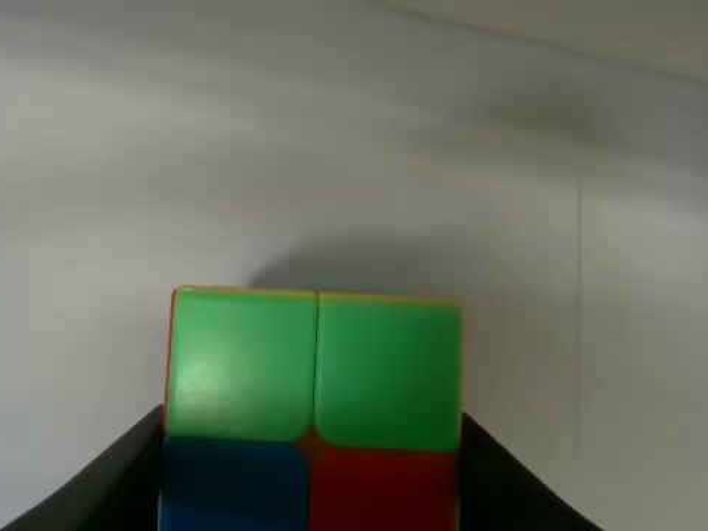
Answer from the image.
Could you figure out which of the point at (x=418, y=221) and the point at (x=282, y=481) is farther away?

The point at (x=418, y=221).

Is the gap between the camera and the point at (x=158, y=143) smaller than 250 mm?

Yes.

Determine the distance from the point at (x=618, y=298) to the colour cube seen at (x=313, y=370). In millimeters, please.

Approx. 137 mm.

Depth of the colour cube seen at (x=313, y=370) from the viewer in millimeters?

Approx. 86 mm.

